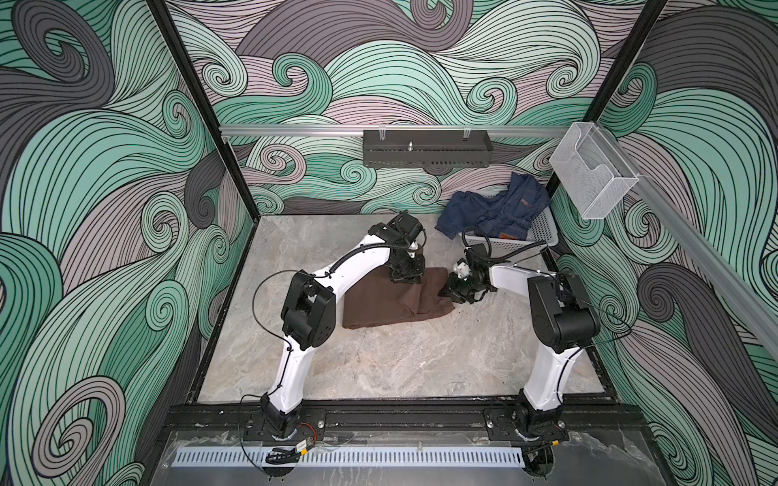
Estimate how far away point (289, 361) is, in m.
0.585
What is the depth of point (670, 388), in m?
0.707
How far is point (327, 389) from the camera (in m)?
0.811
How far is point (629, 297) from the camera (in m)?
0.822
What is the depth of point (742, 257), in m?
0.564
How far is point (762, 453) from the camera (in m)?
0.534
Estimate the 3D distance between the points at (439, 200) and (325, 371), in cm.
79.4
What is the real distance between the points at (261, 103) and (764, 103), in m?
1.164
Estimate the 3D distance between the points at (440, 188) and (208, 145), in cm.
84.6
